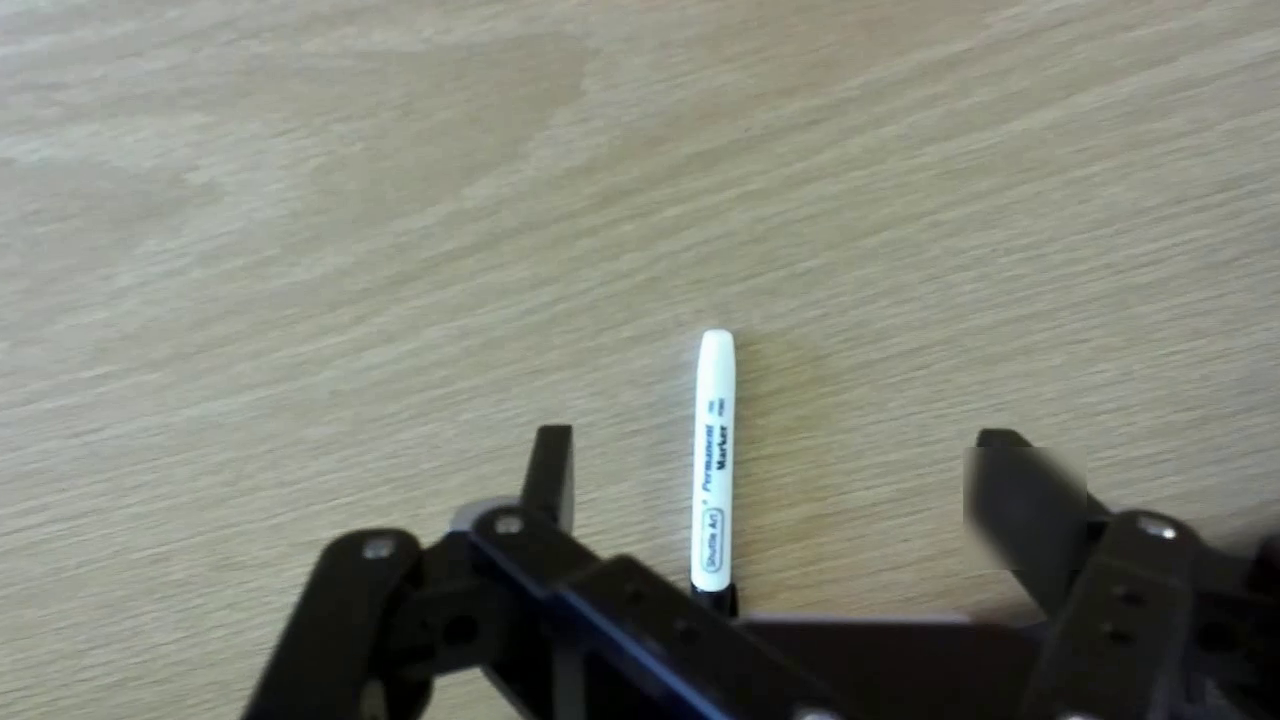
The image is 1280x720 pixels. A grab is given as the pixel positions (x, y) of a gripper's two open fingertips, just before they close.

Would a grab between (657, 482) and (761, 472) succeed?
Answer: Yes

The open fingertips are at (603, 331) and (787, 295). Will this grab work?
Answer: No

